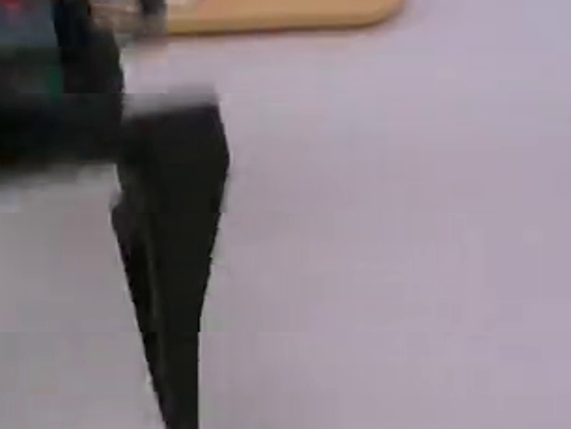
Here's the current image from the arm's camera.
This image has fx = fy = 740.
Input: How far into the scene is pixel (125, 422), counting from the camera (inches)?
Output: 11.0 inches
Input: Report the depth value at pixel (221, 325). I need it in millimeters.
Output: 311 millimeters
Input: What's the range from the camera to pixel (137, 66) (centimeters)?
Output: 41.0 centimeters
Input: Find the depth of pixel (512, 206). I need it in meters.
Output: 0.364 meters
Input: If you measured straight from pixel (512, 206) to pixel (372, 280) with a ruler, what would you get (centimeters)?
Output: 8.3 centimeters
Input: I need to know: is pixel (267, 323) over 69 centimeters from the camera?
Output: nope
